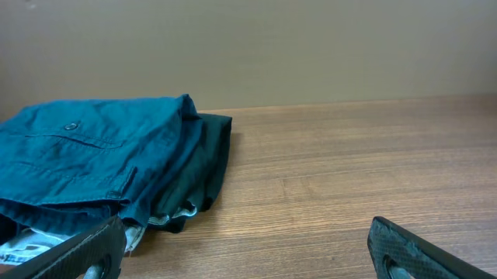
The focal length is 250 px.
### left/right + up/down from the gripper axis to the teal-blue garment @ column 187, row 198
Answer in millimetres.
Left: 69 mm and down: 112 mm.

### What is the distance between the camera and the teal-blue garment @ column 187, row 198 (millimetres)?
285 mm.

